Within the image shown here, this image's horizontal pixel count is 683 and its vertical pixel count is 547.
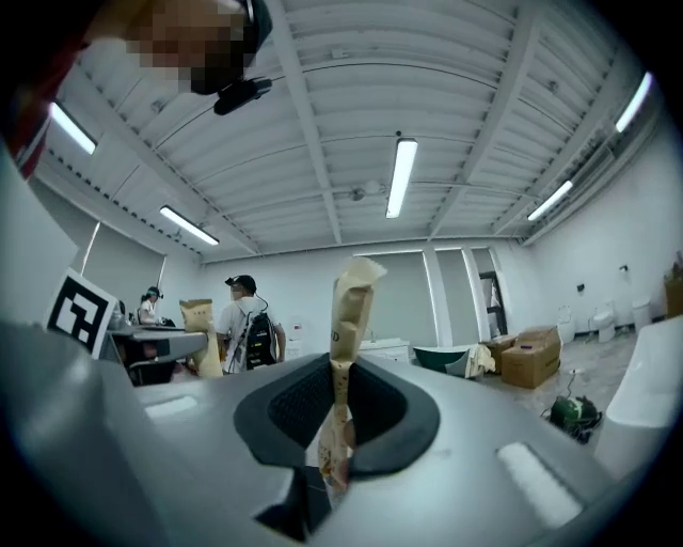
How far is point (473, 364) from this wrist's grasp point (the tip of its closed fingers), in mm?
1640

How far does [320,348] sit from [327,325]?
437 mm

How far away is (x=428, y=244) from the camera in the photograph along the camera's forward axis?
10.319 ft

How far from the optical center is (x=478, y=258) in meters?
3.088

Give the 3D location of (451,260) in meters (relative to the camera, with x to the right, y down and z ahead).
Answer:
(2.382, -0.279, 3.074)

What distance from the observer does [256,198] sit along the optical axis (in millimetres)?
2026

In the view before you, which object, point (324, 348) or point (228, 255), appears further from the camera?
point (228, 255)

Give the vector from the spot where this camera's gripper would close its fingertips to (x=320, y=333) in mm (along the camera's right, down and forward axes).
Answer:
(-367, 1046, 2689)

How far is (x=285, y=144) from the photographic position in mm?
1352

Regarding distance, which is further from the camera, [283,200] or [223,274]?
[223,274]

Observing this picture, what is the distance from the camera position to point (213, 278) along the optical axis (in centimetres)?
334.8

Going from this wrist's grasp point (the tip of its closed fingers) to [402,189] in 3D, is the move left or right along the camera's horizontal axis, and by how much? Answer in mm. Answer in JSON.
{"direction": "right", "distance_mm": 707}

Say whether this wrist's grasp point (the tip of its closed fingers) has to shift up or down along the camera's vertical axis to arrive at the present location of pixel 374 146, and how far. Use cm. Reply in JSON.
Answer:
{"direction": "up", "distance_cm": 139.9}

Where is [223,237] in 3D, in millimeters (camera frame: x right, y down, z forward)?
(-2419, -727, 2845)

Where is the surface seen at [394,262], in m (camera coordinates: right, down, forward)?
(1.074, -0.219, 3.174)

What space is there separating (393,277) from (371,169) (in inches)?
79.00

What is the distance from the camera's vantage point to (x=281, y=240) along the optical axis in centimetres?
318.6

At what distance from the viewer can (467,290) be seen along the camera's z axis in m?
2.854

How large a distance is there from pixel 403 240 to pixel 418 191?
1.300 meters

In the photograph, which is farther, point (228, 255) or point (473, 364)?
point (228, 255)

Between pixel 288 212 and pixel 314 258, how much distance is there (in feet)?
3.716

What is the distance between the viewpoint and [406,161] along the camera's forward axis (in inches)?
51.41

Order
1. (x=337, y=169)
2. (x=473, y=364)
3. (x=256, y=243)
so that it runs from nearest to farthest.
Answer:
(x=473, y=364), (x=337, y=169), (x=256, y=243)

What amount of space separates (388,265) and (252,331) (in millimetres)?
2714

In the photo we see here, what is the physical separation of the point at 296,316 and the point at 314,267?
1.029 metres

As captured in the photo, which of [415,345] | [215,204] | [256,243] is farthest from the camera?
[256,243]

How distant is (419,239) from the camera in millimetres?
3191
